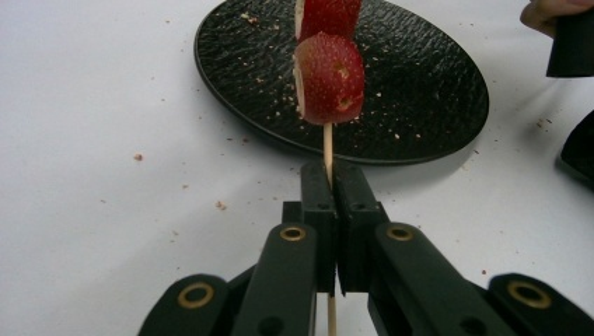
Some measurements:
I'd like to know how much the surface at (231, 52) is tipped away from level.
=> around 19 deg
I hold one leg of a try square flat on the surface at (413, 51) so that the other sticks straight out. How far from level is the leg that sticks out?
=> around 76 deg
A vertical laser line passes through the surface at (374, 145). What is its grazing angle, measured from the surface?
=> around 70 deg
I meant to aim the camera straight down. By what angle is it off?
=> around 38 deg
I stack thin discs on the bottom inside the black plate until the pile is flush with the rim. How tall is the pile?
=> around 1.4 cm
